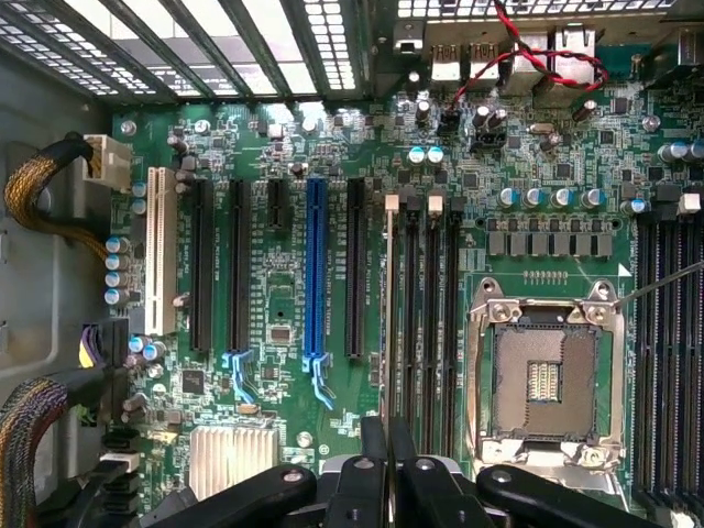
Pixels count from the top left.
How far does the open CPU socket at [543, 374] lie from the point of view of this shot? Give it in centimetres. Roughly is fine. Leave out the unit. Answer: 22
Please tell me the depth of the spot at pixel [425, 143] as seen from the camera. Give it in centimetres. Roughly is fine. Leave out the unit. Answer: 22
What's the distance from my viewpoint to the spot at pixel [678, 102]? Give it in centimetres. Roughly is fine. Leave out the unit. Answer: 21
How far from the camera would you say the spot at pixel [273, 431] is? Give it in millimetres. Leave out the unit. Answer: 225
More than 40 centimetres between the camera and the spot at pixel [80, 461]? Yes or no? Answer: no
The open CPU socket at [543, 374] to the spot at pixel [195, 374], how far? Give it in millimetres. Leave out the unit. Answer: 182
